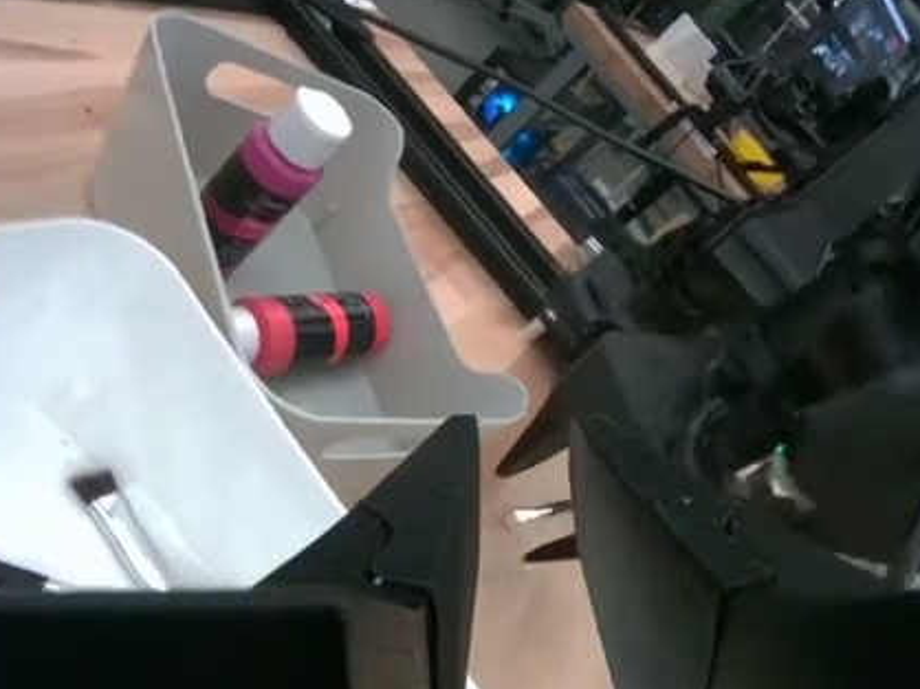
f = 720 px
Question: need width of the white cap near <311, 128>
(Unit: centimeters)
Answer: around 3.3 cm

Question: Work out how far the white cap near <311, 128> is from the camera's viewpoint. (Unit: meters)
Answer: around 0.279 m

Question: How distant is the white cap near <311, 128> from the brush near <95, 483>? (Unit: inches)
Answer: around 5.9 in

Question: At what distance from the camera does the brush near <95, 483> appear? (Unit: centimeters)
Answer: around 23.2 cm

